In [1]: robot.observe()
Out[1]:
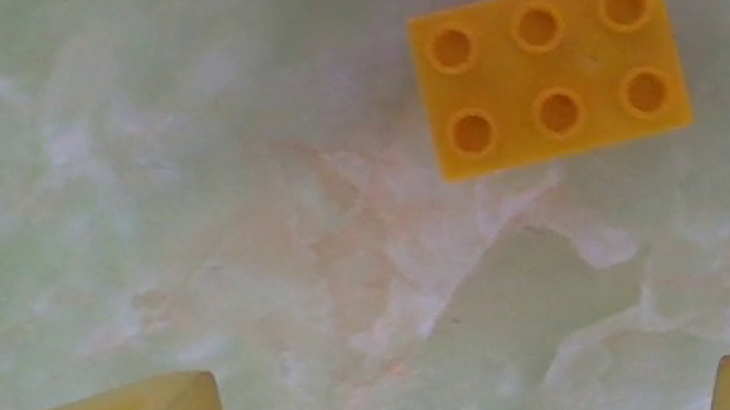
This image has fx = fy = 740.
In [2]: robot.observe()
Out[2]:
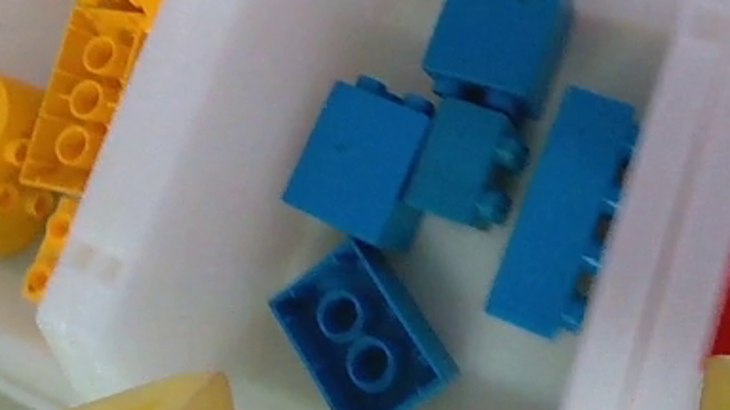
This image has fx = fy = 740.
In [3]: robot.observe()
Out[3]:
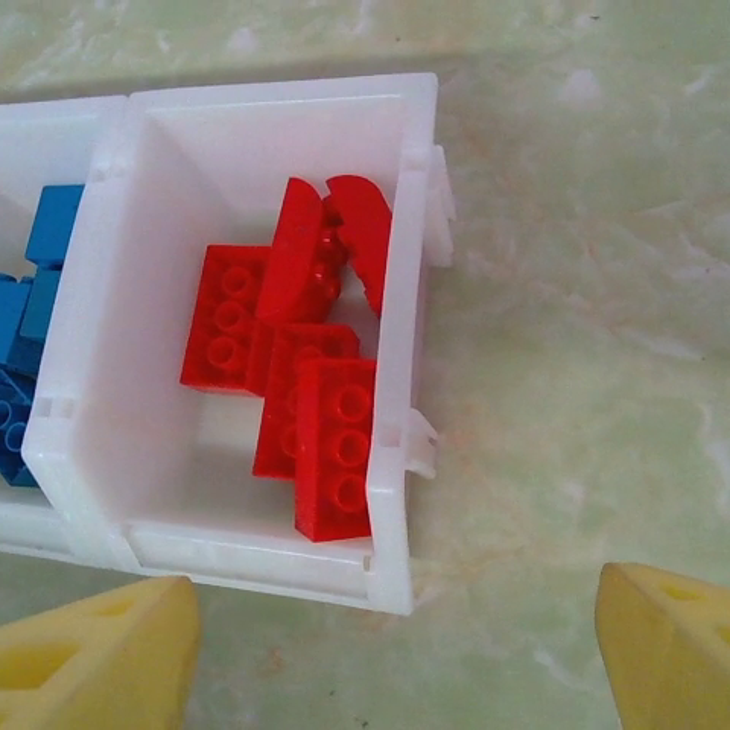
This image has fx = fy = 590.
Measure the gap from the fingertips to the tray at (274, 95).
182 mm
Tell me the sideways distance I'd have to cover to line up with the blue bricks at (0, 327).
left by 178 mm
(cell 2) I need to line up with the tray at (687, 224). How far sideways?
right by 43 mm
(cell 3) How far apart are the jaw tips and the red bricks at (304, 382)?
131 mm
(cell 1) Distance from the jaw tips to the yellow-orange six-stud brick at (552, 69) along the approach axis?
58 mm
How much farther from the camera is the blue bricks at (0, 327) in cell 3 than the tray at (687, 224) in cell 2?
128 mm
